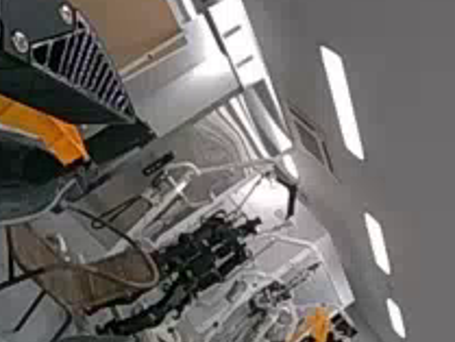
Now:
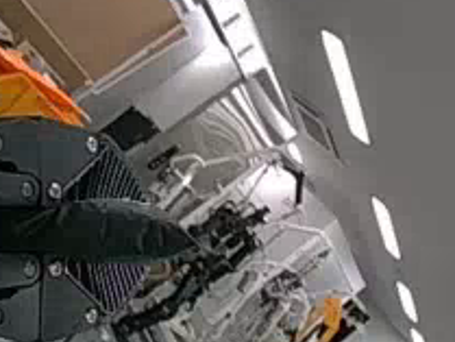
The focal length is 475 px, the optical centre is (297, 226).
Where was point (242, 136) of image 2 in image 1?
[238, 145]
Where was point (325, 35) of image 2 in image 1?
[324, 51]
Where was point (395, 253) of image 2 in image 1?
[385, 270]
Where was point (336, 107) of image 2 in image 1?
[332, 123]
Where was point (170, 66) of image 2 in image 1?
[170, 73]
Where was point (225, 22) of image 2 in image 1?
[226, 33]
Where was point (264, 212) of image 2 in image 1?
[256, 223]
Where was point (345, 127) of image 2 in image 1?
[340, 143]
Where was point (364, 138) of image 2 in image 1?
[359, 154]
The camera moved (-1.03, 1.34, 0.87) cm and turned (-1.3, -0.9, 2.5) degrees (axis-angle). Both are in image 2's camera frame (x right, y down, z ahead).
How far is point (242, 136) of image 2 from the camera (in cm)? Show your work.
Match in image 1: (238, 145)
Lens distortion: small
Without the rotation = (238, 145) rotated by (1.3, 0.9, -2.5) degrees = (242, 137)
Parallax in y = 137 − 136 = 1 px, too small to triangulate
Depth by eye ≈ 531.4 cm
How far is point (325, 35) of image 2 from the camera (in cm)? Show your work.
Match in image 1: (324, 51)
Lens distortion: small
Without the rotation = (324, 51) rotated by (1.3, 0.9, -2.5) degrees = (324, 37)
Parallax in y = 37 − 35 = 2 px, too small to triangulate
Depth by eye ≈ 406.6 cm
